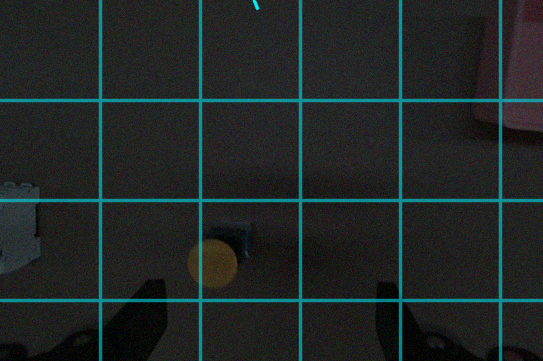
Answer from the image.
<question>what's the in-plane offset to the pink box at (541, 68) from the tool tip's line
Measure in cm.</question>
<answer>About 23.2 centimeters to the right and 12.4 centimeters up.</answer>
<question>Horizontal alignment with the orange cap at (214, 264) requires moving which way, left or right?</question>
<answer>Left, as far as I can tell.</answer>
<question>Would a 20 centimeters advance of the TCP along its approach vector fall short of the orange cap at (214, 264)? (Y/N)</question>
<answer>N</answer>
